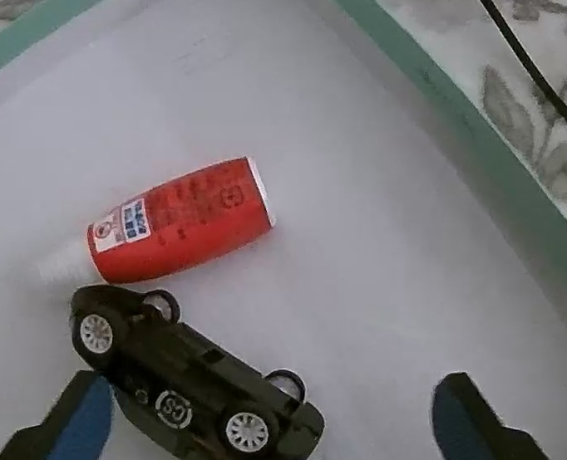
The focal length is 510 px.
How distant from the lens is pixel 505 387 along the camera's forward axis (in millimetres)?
132

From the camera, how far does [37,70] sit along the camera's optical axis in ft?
0.57

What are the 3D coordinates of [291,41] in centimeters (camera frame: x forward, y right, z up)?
(17.2, 0.3, 6.6)

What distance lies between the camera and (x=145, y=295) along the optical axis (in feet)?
0.47

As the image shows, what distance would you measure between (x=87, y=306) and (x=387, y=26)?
11.7 cm

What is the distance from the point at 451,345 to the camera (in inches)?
5.40

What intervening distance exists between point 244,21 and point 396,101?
0.06 m

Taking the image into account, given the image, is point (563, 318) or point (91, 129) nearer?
point (563, 318)

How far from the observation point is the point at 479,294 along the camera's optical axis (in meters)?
0.14

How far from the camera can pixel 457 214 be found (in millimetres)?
148

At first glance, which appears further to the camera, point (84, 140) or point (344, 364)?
point (84, 140)

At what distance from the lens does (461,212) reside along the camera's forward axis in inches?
5.84

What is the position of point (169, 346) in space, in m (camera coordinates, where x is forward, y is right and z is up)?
(0.117, -0.027, -0.028)

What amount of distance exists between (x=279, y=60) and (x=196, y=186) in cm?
6.2

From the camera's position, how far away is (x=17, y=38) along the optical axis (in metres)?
0.16

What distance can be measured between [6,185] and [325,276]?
11.7 cm

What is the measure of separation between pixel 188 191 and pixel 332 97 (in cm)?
6.0

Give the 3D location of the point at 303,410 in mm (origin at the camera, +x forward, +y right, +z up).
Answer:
(115, 5, -42)

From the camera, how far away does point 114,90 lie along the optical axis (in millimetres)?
172

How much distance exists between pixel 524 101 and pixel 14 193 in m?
0.18

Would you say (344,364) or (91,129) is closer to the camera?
(344,364)
